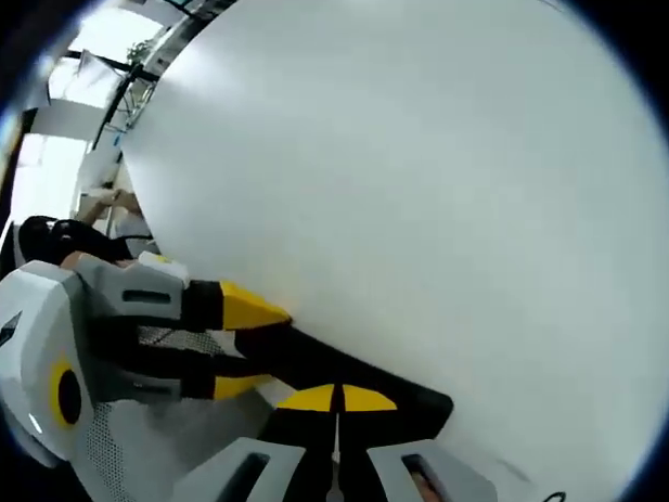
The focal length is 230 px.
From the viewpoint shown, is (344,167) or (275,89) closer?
(344,167)

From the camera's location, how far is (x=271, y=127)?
0.556 feet

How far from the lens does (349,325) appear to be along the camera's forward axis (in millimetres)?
134

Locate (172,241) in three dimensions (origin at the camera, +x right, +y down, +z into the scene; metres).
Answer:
(-0.178, -0.016, 0.209)

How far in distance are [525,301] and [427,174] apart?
96 mm

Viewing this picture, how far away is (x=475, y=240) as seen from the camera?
11.2 cm

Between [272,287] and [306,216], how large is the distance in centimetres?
5.5

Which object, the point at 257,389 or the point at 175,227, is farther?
the point at 175,227

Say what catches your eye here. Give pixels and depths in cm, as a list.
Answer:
- remote [345,376]: 11.7 cm

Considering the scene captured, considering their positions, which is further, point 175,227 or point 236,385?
point 175,227

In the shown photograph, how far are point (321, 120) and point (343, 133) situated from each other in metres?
0.02

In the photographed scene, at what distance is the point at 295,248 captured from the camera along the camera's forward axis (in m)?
0.15

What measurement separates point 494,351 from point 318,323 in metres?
0.11

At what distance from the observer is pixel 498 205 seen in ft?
0.35

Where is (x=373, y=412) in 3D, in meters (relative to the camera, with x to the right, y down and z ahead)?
(0.015, 0.062, 0.072)

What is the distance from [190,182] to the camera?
0.20m

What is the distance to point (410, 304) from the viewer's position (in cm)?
12.3

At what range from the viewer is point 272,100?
0.17m
